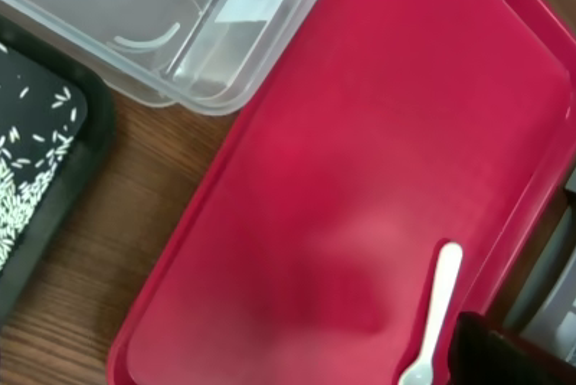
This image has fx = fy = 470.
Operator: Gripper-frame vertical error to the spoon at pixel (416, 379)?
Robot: Down by 0.267 metres.
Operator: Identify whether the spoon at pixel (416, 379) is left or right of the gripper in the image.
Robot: Right.
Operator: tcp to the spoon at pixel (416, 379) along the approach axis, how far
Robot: 0.211 metres.
